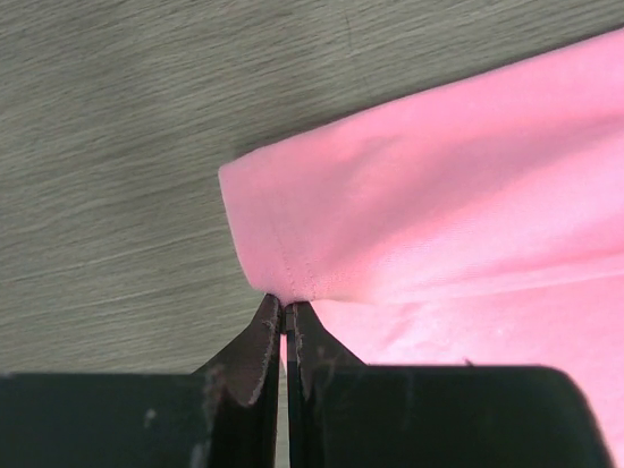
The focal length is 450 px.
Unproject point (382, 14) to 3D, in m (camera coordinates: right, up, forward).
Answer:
(0.032, 0.100, 0.204)

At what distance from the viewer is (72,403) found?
3.2 centimetres

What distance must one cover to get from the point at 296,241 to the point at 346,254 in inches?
0.97

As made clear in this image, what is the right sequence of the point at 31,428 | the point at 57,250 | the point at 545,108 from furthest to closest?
the point at 57,250 > the point at 545,108 > the point at 31,428

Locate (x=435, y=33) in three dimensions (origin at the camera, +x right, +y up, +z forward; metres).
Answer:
(0.055, 0.091, 0.204)

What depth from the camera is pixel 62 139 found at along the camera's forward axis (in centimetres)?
23.1

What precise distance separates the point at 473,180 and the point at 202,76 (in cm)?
13.8

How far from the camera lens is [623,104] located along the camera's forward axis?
19.8 centimetres

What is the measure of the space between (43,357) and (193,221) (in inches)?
5.23

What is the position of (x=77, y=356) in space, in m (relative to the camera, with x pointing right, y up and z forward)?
(-0.141, -0.074, 0.260)

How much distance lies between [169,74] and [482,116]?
15.0 cm

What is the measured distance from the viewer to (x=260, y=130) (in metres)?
0.221

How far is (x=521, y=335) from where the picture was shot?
0.225 m

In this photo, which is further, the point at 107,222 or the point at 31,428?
the point at 107,222

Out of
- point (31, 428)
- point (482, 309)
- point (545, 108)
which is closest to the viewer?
point (31, 428)

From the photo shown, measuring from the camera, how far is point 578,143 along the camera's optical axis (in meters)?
0.199

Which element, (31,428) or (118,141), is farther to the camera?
(118,141)

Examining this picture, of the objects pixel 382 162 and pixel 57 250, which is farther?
pixel 57 250

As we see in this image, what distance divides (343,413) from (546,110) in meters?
0.207

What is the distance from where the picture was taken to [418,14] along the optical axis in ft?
0.666

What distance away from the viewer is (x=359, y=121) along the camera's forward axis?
0.691ft

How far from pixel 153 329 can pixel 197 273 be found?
4.5 cm

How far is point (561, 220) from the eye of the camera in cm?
20.3
